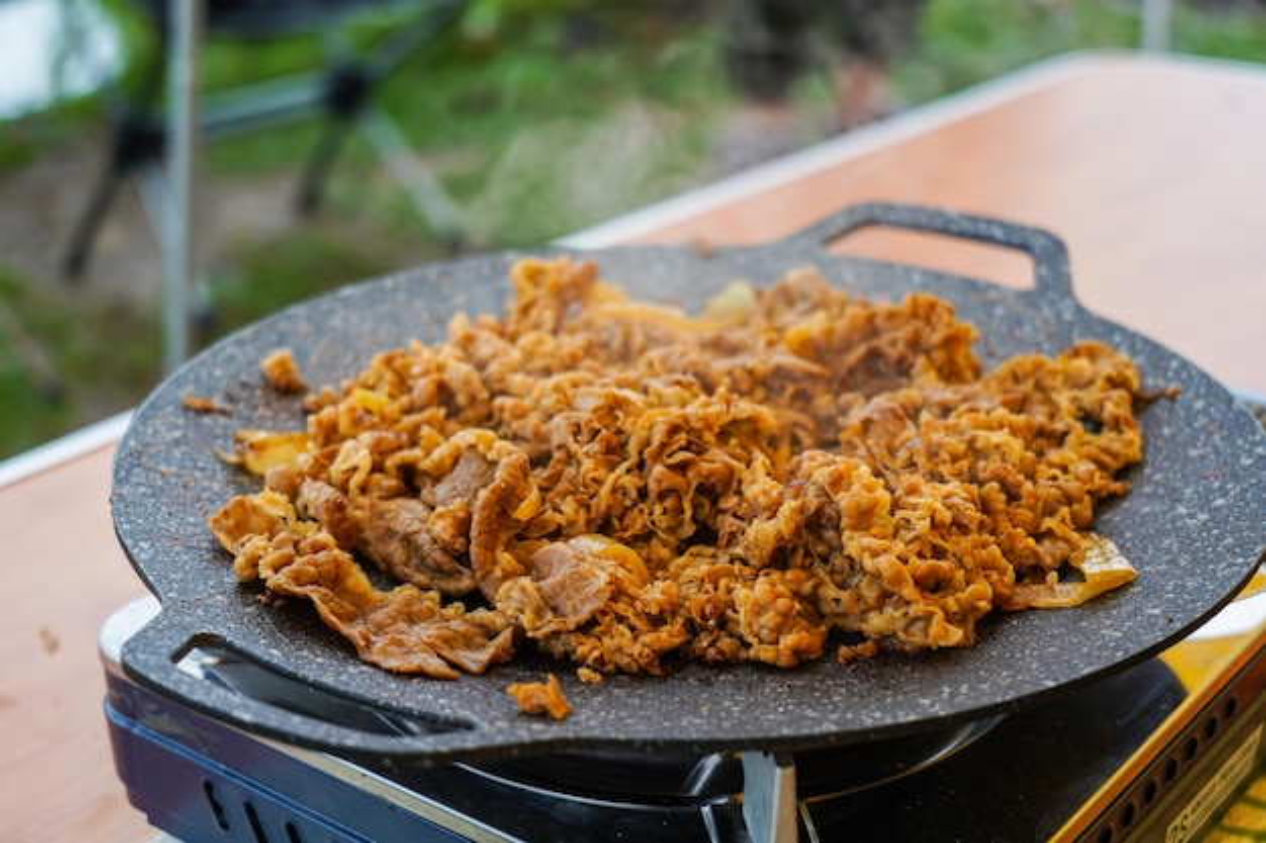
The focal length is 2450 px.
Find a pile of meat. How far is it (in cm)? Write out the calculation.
Pixel: (688, 478)
Endpoints: (211, 518), (1133, 461)
Size in pixels = √((1133 − 211)² + (518 − 461)²) = 924 px
True size ≈ 26.6 cm
Depth = focal length × true size / size in pixels = 2450 × 26.6 / 924 = 70.5 cm
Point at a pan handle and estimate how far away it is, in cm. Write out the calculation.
Pixel: (278, 720)
Endpoints: (120, 656), (496, 740)
Size in pixels = √((496 − 120)² + (740 − 656)²) = 385 px
True size ≈ 9.5 cm
Depth = focal length × true size / size in pixels = 2450 × 9.5 / 385 = 60.5 cm
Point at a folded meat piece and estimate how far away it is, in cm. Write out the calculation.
Pixel: (379, 611)
Endpoints: (241, 544), (504, 660)
Size in pixels = √((504 − 241)² + (660 − 544)²) = 287 px
True size ≈ 7.9 cm
Depth = focal length × true size / size in pixels = 2450 × 7.9 / 287 = 67.4 cm
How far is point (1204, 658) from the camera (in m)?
0.73
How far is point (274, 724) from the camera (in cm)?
59.3
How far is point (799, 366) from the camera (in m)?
0.77
